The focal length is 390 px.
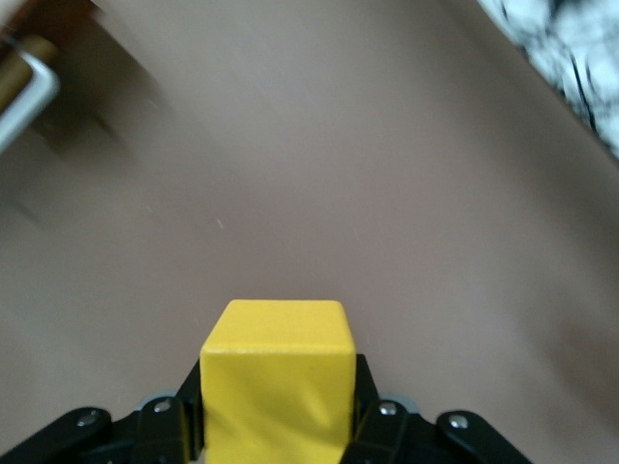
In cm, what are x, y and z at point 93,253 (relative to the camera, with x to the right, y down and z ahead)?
(-31.2, 3.2, 55.7)

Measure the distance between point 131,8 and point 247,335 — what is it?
565 millimetres

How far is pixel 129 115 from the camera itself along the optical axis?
53.9cm

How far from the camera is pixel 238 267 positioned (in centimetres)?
55.3

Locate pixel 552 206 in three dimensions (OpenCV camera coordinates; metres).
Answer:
(0.340, -0.036, 0.534)

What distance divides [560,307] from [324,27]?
0.514 metres

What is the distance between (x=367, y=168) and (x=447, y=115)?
13.0 cm

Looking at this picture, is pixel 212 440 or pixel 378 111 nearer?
pixel 212 440

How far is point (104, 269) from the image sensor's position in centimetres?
55.8

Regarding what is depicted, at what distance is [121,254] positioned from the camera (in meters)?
0.556

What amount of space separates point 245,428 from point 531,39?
548mm

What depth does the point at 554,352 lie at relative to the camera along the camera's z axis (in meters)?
0.551

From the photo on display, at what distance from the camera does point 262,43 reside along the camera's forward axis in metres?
0.526

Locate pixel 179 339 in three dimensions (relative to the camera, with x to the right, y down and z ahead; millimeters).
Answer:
(-191, 158, 565)

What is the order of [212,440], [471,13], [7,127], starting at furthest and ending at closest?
1. [471,13]
2. [7,127]
3. [212,440]

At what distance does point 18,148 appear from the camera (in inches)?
21.50

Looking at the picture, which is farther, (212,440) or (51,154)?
(51,154)

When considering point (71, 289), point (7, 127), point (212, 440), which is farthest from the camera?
point (71, 289)

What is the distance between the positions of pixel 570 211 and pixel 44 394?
814 millimetres

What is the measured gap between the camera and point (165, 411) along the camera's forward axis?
0.371 ft

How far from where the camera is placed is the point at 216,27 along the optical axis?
0.526 metres

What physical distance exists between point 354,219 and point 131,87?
361 millimetres

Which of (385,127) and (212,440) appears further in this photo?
(385,127)
